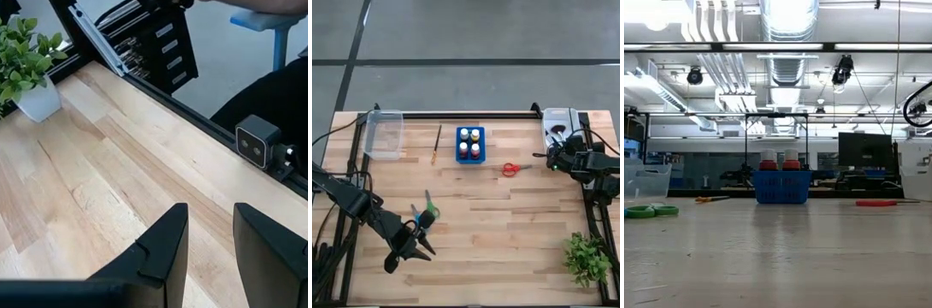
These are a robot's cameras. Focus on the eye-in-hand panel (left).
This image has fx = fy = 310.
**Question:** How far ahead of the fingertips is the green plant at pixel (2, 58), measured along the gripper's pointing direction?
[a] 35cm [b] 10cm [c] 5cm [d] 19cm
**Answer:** a

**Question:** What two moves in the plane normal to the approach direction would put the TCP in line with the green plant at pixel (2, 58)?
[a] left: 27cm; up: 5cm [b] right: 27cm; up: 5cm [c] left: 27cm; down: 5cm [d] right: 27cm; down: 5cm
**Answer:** a

